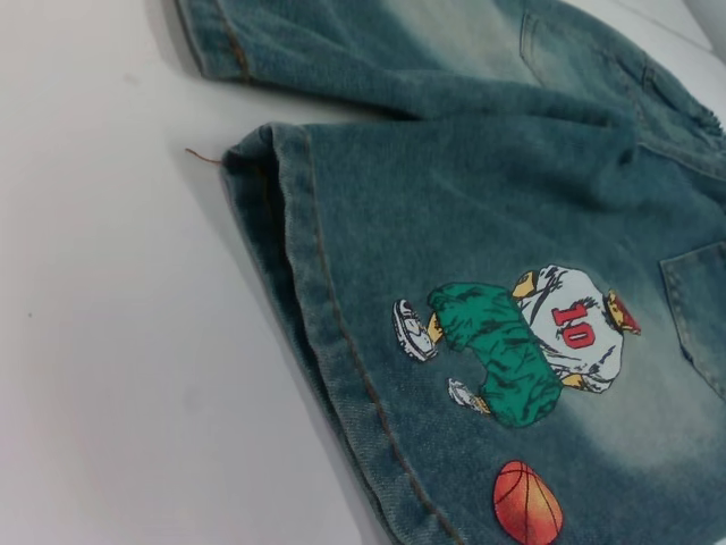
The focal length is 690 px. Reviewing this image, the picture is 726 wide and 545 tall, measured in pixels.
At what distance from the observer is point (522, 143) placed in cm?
32.3

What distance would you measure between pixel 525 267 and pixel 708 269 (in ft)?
0.62

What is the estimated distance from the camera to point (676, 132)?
1.732 ft

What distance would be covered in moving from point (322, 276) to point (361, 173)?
59mm

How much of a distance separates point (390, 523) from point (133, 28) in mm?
182

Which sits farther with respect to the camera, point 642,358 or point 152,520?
point 642,358

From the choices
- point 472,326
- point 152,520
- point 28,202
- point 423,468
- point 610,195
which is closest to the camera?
point 152,520

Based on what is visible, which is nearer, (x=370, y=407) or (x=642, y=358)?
(x=370, y=407)

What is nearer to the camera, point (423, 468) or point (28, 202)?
point (28, 202)

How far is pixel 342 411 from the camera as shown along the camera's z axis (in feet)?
0.67

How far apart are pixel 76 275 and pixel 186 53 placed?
0.11 metres

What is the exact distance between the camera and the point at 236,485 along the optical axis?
0.18 meters

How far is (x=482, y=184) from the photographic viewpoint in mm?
317

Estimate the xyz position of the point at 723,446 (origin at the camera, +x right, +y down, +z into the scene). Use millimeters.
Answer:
(172, 80, 326)

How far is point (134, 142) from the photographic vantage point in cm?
21.4

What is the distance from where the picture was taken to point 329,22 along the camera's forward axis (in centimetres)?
31.3

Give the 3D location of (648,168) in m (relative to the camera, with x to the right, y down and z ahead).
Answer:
(0.168, -0.062, 0.400)

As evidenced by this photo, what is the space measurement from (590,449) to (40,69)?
0.759 feet

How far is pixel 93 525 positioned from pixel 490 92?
0.800ft

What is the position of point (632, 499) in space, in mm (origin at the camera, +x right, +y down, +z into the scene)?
(104, 83, 262)

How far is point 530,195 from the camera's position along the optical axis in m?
0.34

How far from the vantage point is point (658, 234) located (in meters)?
0.41

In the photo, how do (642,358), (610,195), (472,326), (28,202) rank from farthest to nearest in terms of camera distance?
(610,195) > (642,358) > (472,326) > (28,202)
